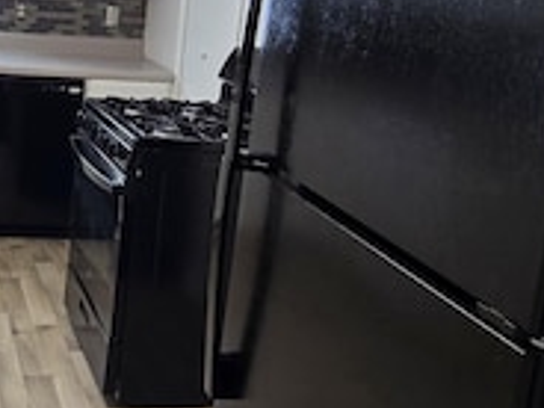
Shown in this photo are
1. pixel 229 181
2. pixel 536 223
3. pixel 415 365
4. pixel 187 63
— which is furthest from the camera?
pixel 187 63

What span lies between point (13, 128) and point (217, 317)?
2.96 m

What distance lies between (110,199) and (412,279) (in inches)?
76.9

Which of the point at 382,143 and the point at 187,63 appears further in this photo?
the point at 187,63

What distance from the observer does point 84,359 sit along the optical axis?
130 inches

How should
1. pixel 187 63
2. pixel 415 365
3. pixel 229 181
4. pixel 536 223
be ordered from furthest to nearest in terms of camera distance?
1. pixel 187 63
2. pixel 229 181
3. pixel 415 365
4. pixel 536 223

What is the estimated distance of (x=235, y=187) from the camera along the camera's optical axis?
5.08 ft

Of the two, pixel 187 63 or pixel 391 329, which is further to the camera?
pixel 187 63

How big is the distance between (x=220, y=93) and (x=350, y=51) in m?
2.68

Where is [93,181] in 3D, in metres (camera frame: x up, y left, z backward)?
(0.07, 0.60, -3.14)

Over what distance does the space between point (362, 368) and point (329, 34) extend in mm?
432

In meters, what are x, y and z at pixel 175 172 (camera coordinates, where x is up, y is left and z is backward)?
(0.09, 0.29, -2.82)

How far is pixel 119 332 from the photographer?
9.69 feet

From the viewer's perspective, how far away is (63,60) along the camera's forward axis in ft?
15.6

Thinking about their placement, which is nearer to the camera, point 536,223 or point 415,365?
point 536,223

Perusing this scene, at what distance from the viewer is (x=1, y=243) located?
4.38 metres

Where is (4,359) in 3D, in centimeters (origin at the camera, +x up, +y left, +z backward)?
(-55, 92, -320)

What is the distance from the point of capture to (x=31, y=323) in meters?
3.53

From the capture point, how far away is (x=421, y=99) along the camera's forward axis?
109 cm

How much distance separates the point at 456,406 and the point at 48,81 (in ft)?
11.5

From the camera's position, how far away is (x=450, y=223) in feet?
3.43

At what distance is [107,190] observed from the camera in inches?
117

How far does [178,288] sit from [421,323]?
1891mm
